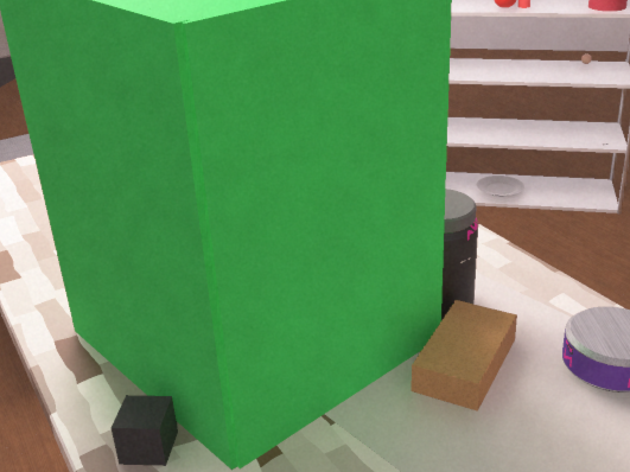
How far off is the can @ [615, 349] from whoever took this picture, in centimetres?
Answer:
65.5 cm
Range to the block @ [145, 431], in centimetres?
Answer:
59.9 cm
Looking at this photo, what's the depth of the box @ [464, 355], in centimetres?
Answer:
66.8 cm
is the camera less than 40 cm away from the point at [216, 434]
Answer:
No
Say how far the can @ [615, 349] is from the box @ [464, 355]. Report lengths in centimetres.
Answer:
12.5 cm
